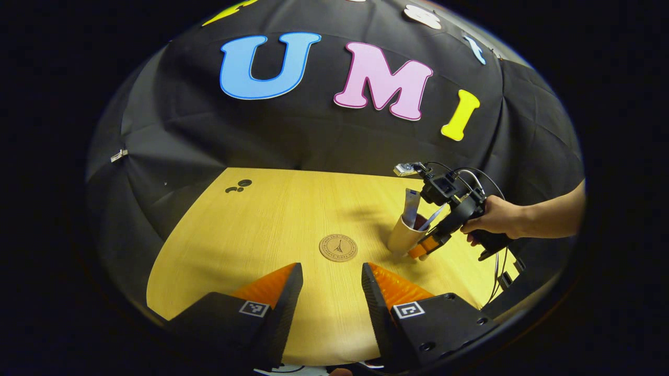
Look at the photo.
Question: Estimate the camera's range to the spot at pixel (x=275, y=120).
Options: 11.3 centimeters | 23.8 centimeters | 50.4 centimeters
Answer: 50.4 centimeters

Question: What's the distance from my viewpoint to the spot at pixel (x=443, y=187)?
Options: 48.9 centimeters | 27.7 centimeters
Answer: 27.7 centimeters

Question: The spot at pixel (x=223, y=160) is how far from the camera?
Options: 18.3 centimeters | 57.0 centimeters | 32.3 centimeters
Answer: 57.0 centimeters

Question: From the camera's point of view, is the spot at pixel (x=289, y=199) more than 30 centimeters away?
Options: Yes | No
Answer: Yes

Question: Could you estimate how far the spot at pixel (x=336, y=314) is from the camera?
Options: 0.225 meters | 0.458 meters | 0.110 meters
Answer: 0.225 meters

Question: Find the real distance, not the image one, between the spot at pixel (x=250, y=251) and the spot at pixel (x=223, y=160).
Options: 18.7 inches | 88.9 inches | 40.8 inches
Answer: 18.7 inches

